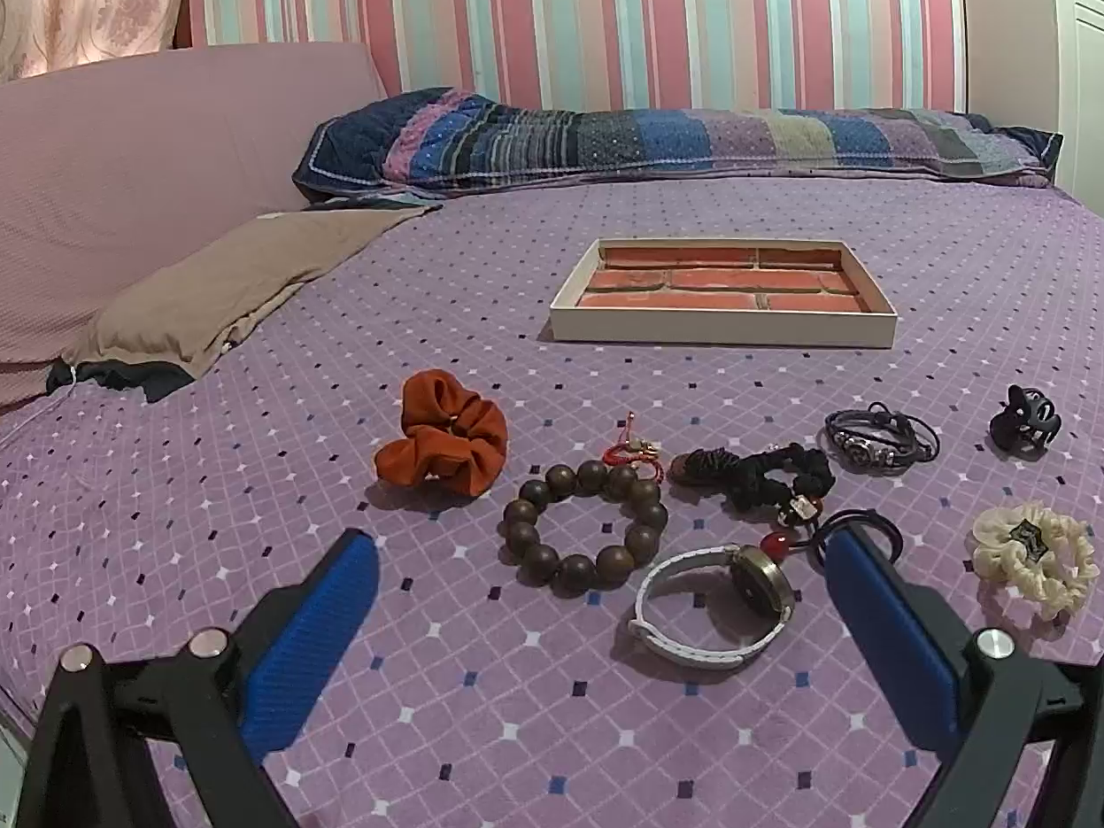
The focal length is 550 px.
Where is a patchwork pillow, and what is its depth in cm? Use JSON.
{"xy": [669, 143], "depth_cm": 126.0}
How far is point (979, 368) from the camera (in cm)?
42.0
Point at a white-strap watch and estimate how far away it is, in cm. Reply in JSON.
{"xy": [718, 607], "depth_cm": 25.8}
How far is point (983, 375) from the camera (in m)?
0.410
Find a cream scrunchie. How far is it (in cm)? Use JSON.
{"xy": [1034, 556], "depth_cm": 22.4}
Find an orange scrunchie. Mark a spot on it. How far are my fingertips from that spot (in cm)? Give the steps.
Where the fingertips would meet: pixel (597, 510), depth ≈ 13.1 cm
Orange scrunchie: pixel (443, 445), depth ≈ 31.6 cm
Ahead = object depth - fingertip depth = 31.6 - 13.1 = 18.5 cm
Right of the fingertips ≈ -9.2 cm
Down from the fingertips ≈ 1.2 cm
Total distance = sqrt(ahead^2 + right^2 + down^2) = sqrt(18.5^2 + (-9.2)^2 + 1.2^2) = 20.7 cm
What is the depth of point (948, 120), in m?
1.418
